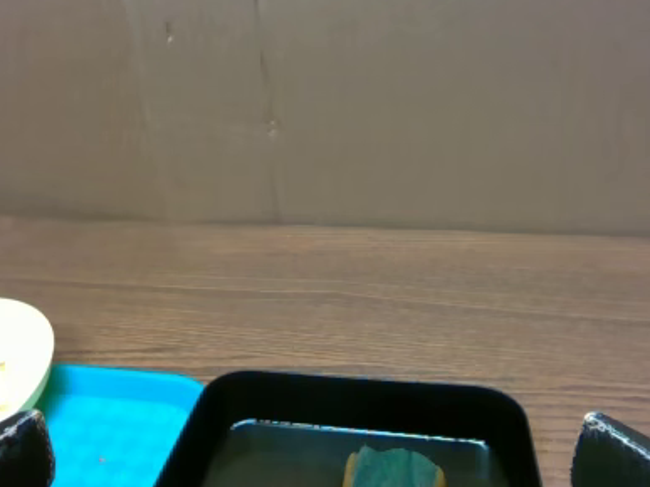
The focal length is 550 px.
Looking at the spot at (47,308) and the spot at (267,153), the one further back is the spot at (267,153).
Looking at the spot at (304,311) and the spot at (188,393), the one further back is the spot at (304,311).
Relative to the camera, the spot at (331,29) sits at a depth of 0.55 m.
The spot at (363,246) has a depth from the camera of 0.60 m.
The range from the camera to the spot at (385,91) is 0.57 m.
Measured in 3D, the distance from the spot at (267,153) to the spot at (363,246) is 0.15 m.
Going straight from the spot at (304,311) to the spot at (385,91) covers 0.25 m.
